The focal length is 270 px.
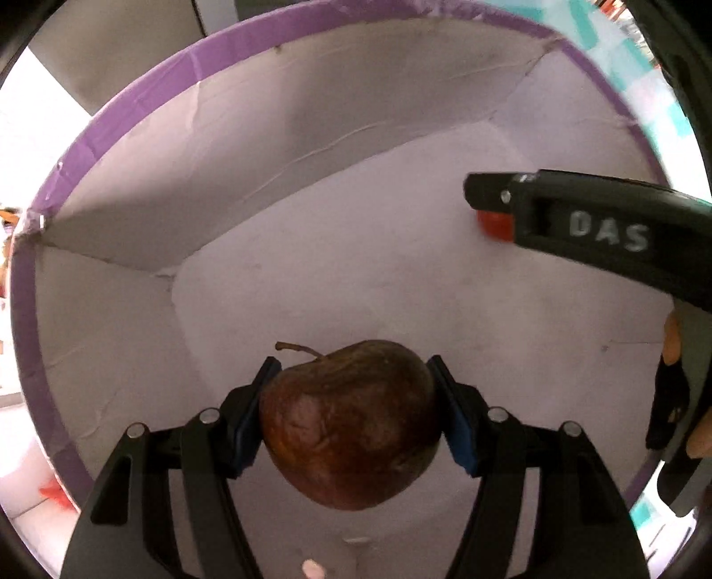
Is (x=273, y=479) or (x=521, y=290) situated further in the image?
(x=521, y=290)

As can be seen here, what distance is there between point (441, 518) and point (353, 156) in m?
0.26

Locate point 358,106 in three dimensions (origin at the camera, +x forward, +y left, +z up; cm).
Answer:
(11.6, -0.2, 9.6)

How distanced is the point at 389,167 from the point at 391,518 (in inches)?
9.80

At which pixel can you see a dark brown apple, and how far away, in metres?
[349,423], 0.069 metres

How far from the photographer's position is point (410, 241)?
0.547 ft

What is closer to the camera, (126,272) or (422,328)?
(126,272)

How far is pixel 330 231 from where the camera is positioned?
16.2 centimetres

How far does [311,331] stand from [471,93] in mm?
189

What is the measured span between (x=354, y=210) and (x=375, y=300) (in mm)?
57

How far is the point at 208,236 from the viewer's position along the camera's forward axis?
146 mm

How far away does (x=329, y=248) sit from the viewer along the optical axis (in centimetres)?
16.1

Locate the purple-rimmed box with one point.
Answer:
[134, 120]

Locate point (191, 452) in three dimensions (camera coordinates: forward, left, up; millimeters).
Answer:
(55, 44, -42)

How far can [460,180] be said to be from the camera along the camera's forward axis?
17.4cm

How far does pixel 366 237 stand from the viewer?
164mm

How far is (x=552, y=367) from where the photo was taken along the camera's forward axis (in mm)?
170

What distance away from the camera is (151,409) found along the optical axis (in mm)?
97
